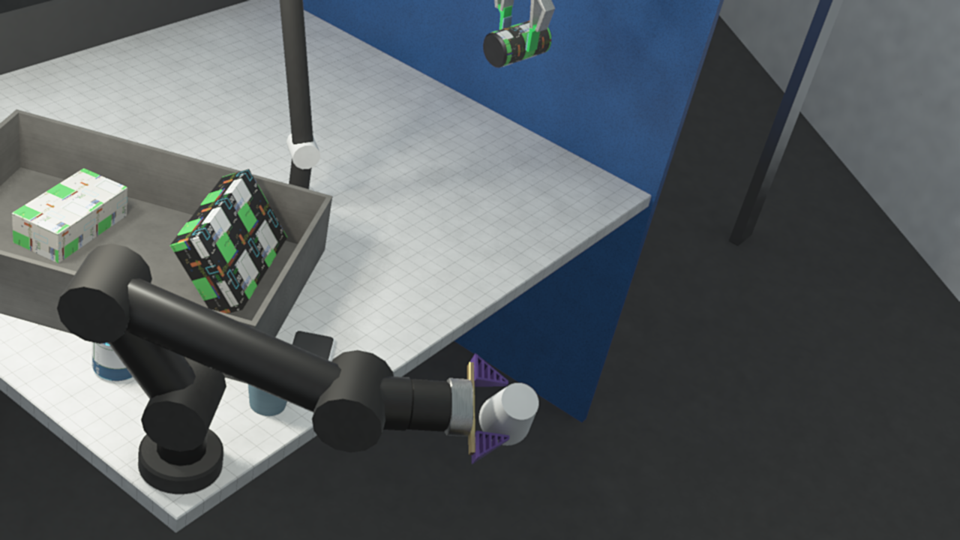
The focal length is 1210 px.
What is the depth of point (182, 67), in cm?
268.6
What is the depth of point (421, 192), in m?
2.462
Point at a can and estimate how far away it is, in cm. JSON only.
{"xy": [513, 45], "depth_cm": 222.2}
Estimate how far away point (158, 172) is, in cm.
220.6
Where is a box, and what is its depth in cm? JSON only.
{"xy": [229, 242], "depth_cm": 201.3}
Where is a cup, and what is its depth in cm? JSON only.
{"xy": [510, 412], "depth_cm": 158.2}
